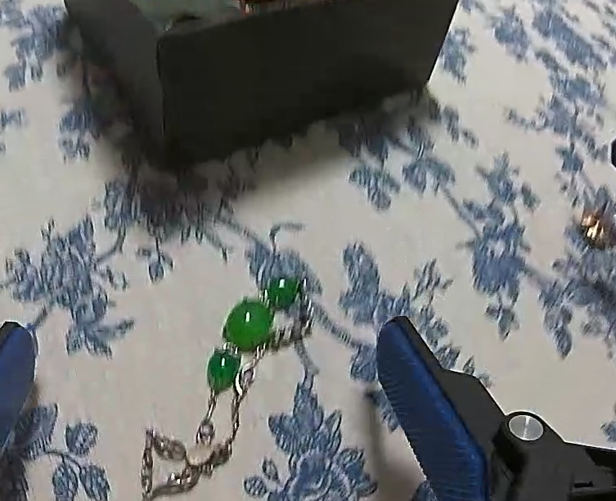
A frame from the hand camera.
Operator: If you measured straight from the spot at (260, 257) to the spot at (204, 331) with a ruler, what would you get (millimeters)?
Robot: Around 29mm.
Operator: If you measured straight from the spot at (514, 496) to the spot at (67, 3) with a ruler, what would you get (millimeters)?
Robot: Around 244mm.
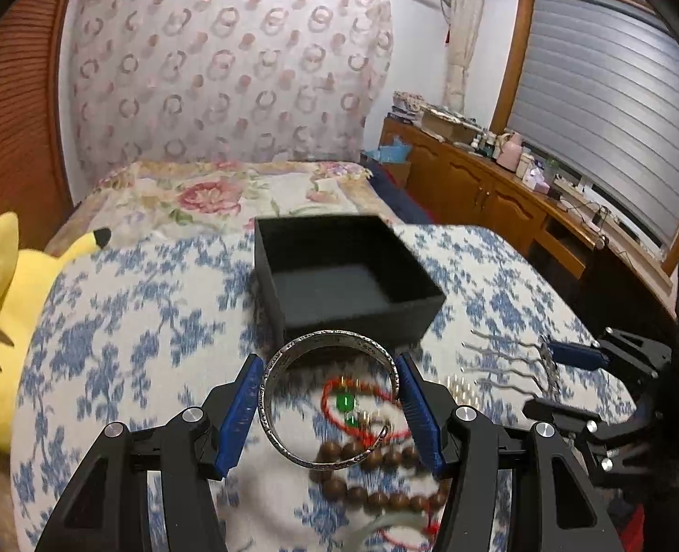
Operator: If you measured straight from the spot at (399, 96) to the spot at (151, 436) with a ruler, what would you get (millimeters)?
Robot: Around 2454mm.
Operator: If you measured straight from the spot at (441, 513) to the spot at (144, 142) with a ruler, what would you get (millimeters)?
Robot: Around 2204mm.
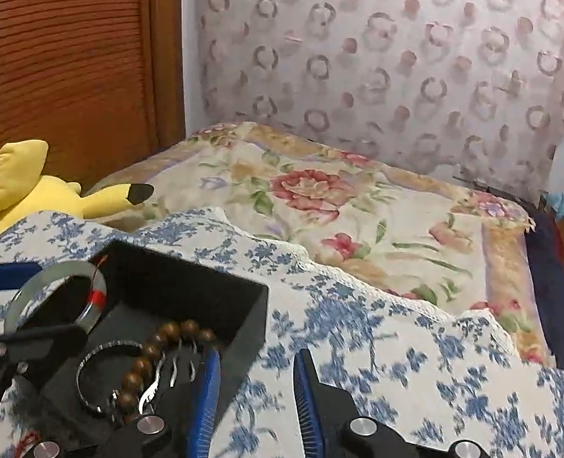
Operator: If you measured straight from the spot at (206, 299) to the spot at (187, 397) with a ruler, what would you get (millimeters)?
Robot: Around 143mm.
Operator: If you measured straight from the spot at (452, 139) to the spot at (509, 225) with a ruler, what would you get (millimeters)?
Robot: Around 929mm.
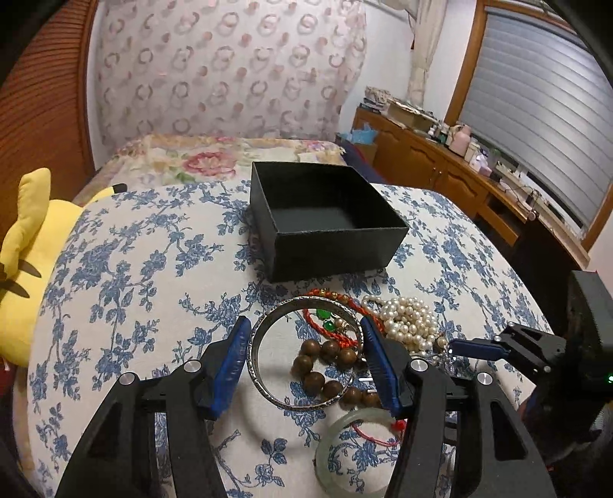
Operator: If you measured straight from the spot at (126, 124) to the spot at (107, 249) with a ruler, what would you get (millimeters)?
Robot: Around 2013mm.
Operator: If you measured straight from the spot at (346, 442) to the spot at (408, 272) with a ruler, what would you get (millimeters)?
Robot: Around 189mm.
